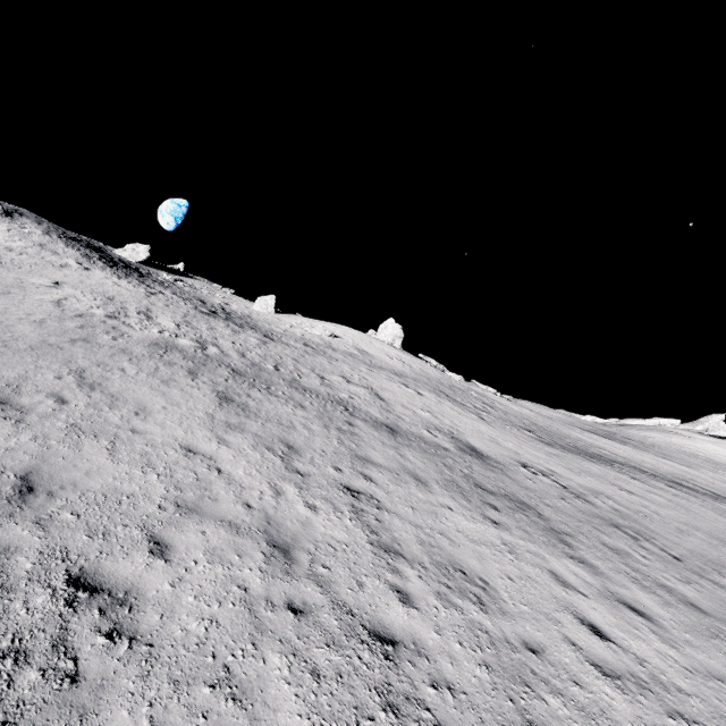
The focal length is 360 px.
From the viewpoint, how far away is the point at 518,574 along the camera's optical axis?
8.17 metres

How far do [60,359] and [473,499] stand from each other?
13.4m

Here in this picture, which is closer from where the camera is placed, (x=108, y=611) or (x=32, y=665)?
(x=32, y=665)

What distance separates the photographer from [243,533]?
6.59m

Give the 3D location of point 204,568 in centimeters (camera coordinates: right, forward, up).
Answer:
(-241, 553, -314)

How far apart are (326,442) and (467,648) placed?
7052mm

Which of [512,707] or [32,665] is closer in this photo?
[32,665]

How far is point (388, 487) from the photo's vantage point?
1028 centimetres

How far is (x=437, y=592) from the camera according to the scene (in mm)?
6758

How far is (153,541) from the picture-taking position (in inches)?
224

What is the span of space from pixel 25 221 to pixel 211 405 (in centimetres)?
3332

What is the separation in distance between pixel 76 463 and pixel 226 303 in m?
37.3

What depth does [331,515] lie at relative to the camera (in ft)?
26.5

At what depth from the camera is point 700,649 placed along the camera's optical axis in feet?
24.9

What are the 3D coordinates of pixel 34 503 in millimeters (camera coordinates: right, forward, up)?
(-5092, 5629, -2172)

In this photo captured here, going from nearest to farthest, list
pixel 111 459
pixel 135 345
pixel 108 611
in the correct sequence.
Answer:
1. pixel 108 611
2. pixel 111 459
3. pixel 135 345

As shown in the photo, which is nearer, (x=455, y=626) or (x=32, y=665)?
(x=32, y=665)

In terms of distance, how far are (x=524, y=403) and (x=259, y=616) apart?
195 ft

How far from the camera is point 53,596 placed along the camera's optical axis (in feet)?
14.3

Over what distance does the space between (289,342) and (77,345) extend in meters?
16.6

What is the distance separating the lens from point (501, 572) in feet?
26.4

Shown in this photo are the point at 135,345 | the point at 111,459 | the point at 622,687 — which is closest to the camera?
the point at 622,687

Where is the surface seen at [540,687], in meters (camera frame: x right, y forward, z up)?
(2.67, 5.46, -4.89)
